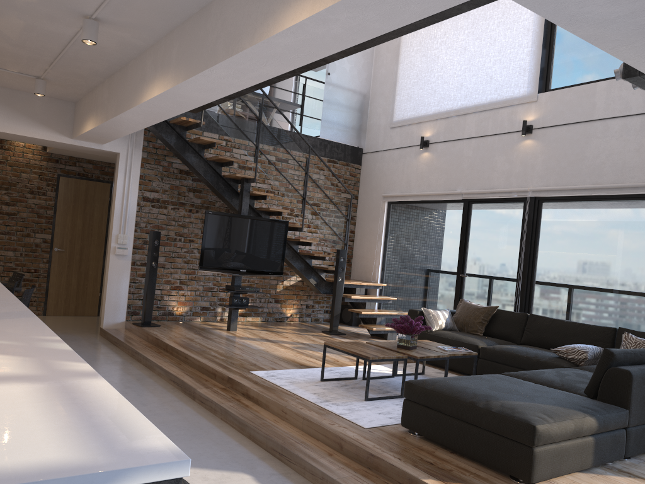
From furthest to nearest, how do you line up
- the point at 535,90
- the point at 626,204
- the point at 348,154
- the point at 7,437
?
the point at 348,154 > the point at 535,90 > the point at 626,204 > the point at 7,437

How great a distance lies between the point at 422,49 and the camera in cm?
845

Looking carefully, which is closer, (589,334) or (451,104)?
(589,334)

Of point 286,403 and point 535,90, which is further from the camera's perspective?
point 535,90

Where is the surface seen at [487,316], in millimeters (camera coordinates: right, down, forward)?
(1892, 749, 6391)

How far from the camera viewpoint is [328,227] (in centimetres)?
791

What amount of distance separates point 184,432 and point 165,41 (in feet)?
9.44

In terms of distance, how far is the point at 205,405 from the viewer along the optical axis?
14.8ft

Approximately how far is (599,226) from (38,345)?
5780 millimetres

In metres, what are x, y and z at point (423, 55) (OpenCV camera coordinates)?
(1.52, -2.94, 8.41)

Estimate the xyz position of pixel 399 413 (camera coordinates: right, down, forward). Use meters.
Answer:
(0.57, 1.21, 4.15)

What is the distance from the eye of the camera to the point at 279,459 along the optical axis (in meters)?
3.55

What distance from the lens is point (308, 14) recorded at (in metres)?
2.59

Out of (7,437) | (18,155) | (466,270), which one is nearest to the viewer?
(7,437)

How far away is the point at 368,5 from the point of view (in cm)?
241

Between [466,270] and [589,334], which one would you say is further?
[466,270]

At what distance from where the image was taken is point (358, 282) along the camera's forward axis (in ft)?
27.5

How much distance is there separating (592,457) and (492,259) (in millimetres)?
4134

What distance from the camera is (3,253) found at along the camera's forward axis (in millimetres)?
7991

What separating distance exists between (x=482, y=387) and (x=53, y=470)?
2.99 m

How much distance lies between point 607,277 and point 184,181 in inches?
211

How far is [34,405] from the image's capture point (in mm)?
1351

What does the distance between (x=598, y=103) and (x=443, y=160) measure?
225cm
